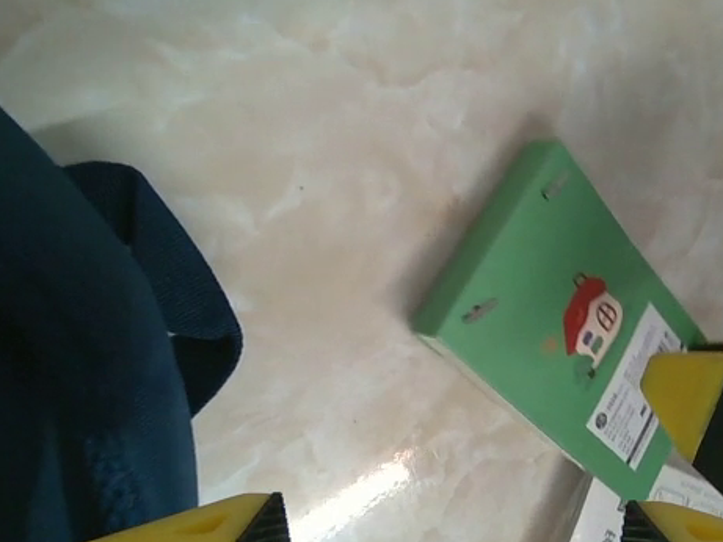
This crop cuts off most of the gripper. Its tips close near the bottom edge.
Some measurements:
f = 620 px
> Compared with the jaws, is the green-covered book on the left or the right?
right
> Project the fingertip-to-green-covered book vector onto the approach axis: how long is it? No need to be exact.
roughly 0.15 m
